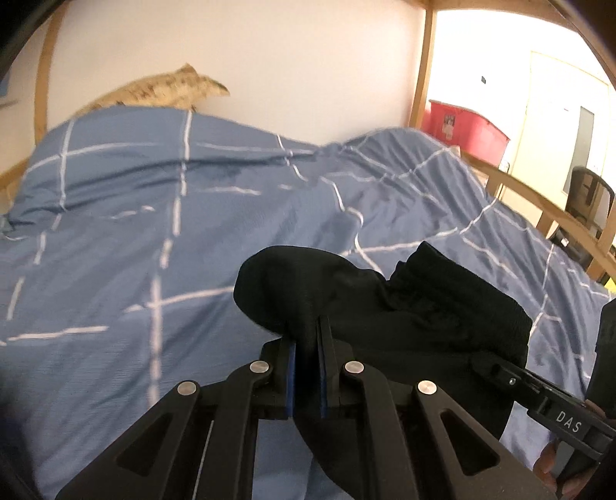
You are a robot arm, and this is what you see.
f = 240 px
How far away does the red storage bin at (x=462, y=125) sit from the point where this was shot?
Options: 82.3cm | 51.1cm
82.3cm
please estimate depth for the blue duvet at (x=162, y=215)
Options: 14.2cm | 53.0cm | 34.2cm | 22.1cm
34.2cm
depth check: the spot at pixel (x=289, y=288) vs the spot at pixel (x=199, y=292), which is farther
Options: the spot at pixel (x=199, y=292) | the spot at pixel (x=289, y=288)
the spot at pixel (x=199, y=292)
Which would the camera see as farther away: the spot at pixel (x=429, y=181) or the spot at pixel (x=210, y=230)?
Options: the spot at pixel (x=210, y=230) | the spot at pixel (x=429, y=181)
the spot at pixel (x=429, y=181)
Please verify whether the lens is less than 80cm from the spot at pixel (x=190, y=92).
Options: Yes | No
Yes
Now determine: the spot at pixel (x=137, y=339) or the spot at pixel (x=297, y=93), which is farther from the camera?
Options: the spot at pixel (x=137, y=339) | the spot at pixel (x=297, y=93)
the spot at pixel (x=297, y=93)
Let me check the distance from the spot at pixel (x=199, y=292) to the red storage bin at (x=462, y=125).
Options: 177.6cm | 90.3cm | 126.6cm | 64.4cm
126.6cm
